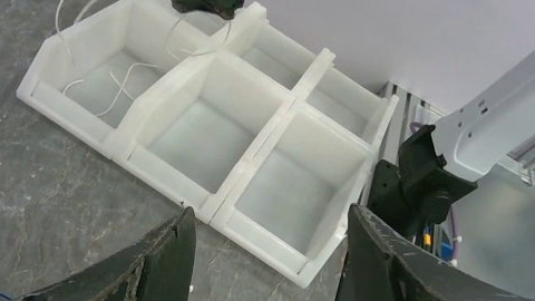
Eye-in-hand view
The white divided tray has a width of 360 mm.
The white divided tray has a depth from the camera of 580 mm.
